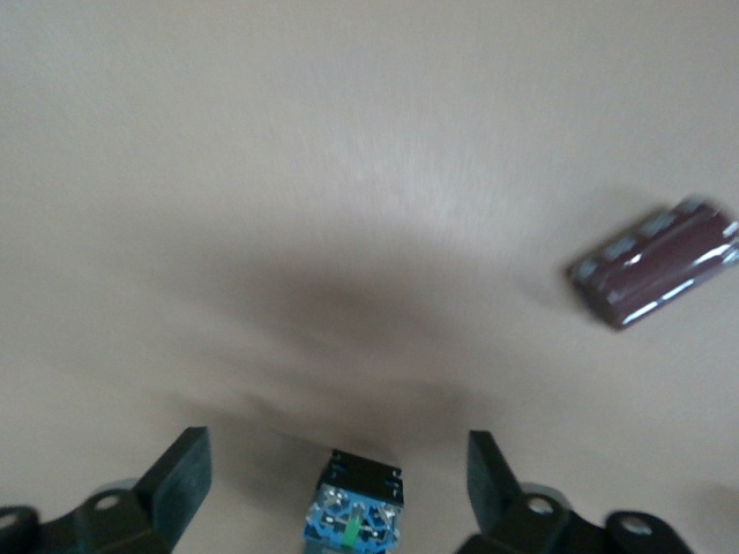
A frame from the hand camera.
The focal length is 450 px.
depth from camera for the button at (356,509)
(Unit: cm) 17.4 centimeters.
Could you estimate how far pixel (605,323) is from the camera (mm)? 174 millimeters.
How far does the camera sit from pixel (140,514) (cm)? 10.3 centimeters.
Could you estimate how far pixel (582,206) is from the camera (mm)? 182 millimeters.
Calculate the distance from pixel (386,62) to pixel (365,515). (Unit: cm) 18.0 centimeters.
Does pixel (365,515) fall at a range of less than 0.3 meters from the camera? Yes.
